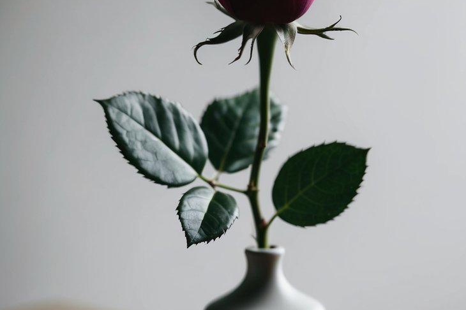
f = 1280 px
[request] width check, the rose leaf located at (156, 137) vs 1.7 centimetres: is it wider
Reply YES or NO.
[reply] YES
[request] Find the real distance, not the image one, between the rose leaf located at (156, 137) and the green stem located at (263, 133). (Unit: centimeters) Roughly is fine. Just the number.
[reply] 5
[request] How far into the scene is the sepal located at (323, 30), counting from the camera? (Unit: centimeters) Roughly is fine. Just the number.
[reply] 53
